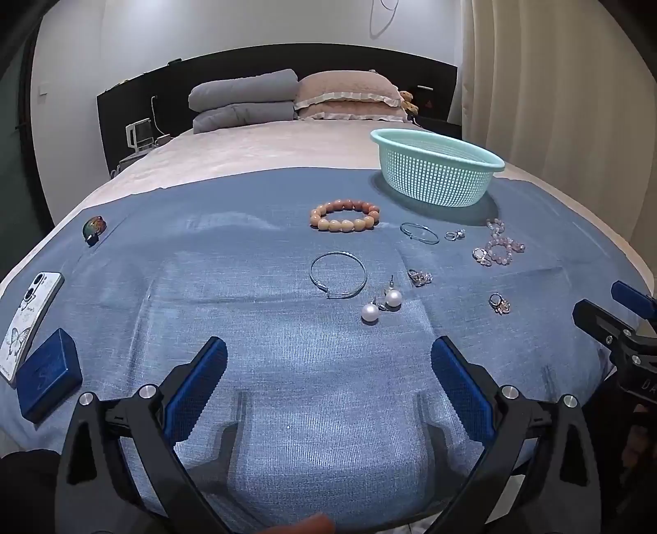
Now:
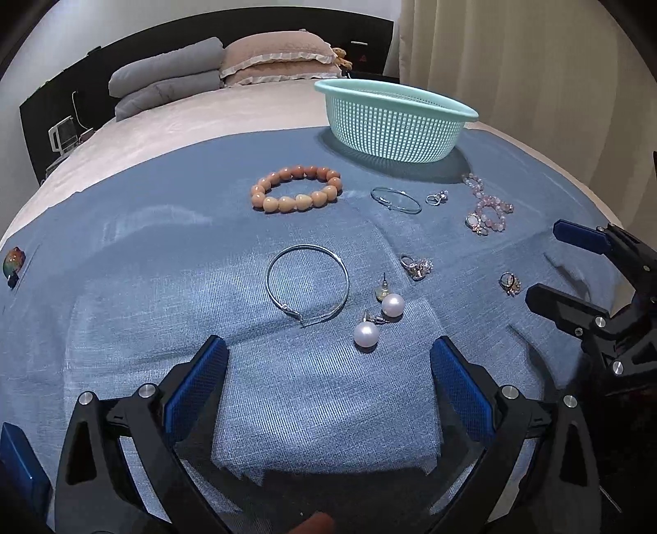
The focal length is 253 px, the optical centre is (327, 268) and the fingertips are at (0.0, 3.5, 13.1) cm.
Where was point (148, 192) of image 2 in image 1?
[228, 201]
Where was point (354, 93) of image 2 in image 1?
[401, 145]
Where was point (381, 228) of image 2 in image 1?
[400, 250]
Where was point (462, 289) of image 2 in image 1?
[452, 298]
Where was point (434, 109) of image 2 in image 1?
[466, 162]
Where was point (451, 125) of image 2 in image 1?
[483, 176]
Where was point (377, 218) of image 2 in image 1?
[399, 243]
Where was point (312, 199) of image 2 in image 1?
[354, 224]
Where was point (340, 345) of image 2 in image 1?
[351, 315]
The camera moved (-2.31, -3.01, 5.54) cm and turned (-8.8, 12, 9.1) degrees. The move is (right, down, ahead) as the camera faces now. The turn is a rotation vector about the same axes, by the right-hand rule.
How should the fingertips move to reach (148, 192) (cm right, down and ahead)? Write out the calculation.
Same point in image 1: (228, 201)
Lens distortion: too large to triangulate
Estimated depth ≈ 20.2 cm
Right of the camera ≈ -18.4 cm
Down from the camera ≈ -7.7 cm
Offset = (right, down, depth) - fingertips = (-18.4, -7.7, 20.2) - (0.0, 3.5, 13.1) = (-18.4, -11.2, 7.1) cm
Between the fingers? no
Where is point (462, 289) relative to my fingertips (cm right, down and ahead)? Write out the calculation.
Same point in image 1: (452, 298)
Lens distortion: large, but it mostly cancels out here
With the camera's turn undone = (452, 298) rotated by (8.8, -12, -9.1) degrees = (391, 244)
Shift in x = 391 - 462 = -71 px
Pixels from centre = 391 - 327 = 64 px
Depth = (focal length * move right - pixels from centre * move ahead) / shift = (253 * (-2.31) - 64 * 5.54) / (-71) = (-584.43 - 354.56) / (-71) = -938.99 / (-71) = 13.2 cm
Right of the camera ≈ 7.8 cm
Down from the camera ≈ 1.2 cm
Offset = (right, down, depth) - fingertips = (7.8, 1.2, 13.2) - (0.0, 3.5, 13.1) = (7.8, -2.3, 0.1) cm
Between the fingers? no
